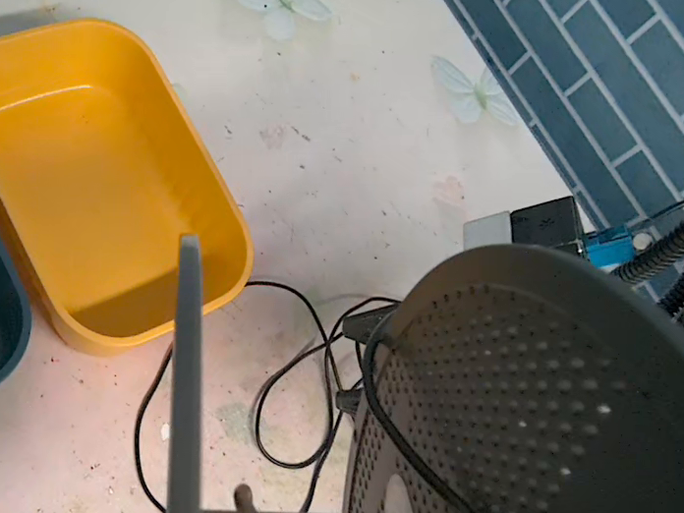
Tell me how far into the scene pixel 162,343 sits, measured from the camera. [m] about 0.50 m
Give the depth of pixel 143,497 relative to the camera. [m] about 0.45 m
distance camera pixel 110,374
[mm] about 472 mm
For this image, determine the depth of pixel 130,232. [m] about 0.52 m
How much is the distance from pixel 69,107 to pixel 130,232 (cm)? about 12 cm
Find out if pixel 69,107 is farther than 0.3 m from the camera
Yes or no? yes
